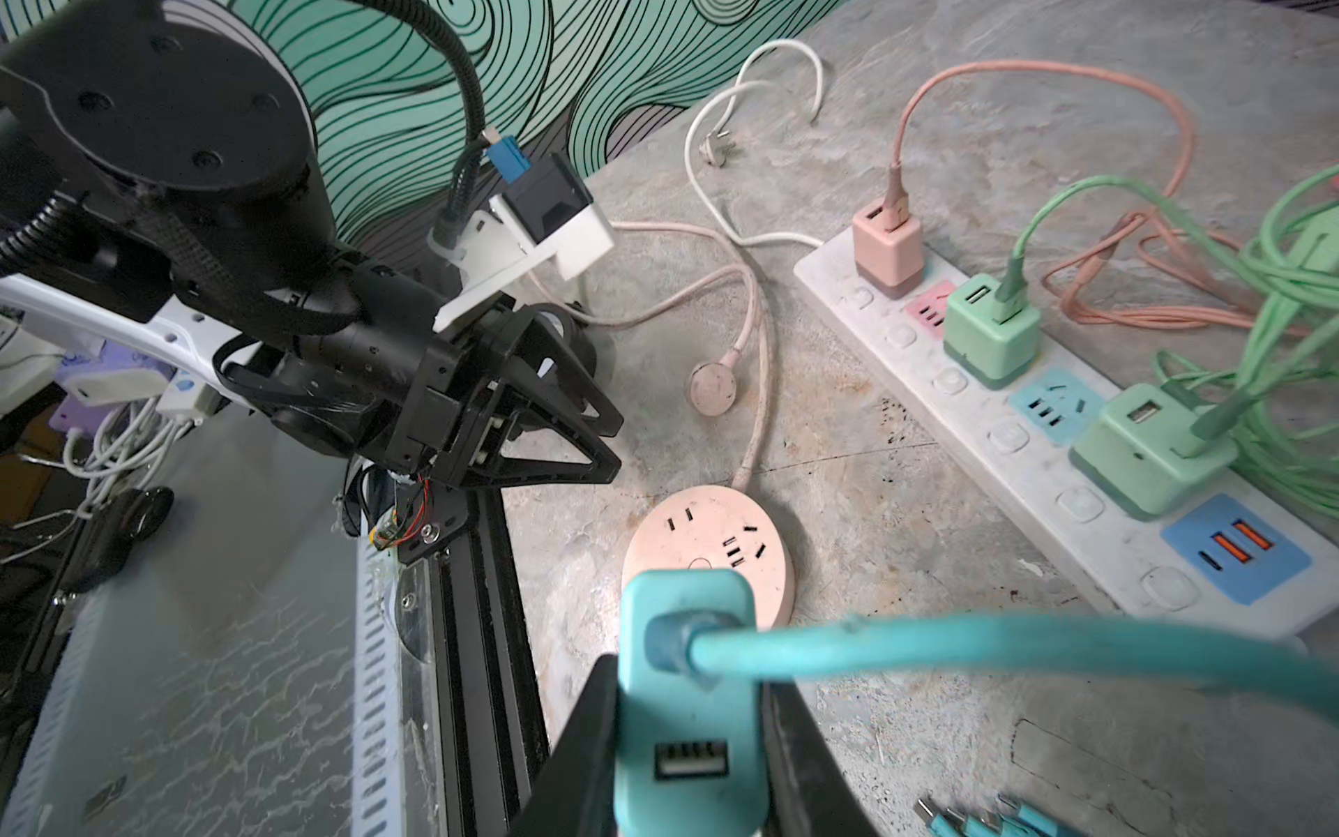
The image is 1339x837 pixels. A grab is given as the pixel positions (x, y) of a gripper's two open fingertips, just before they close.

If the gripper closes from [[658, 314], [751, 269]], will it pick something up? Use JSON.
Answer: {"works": false, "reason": "off_balance"}

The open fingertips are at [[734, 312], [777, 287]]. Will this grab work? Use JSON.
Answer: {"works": true}

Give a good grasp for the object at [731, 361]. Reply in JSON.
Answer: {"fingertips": [[683, 389], [789, 337]]}

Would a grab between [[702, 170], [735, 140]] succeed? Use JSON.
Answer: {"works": true}

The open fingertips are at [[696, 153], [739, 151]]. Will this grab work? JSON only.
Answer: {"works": true}

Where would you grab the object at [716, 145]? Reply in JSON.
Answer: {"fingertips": [[695, 166], [736, 152]]}

